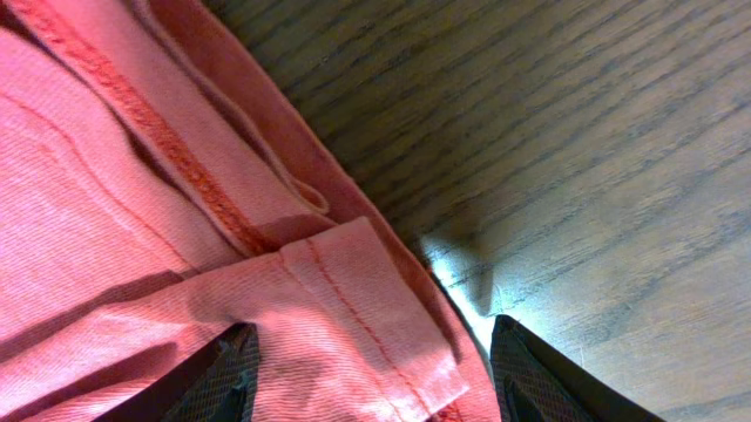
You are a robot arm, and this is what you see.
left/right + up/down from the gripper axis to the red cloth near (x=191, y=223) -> left 1.6 inches and up 1.2 inches
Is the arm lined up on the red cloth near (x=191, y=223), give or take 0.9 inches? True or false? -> false
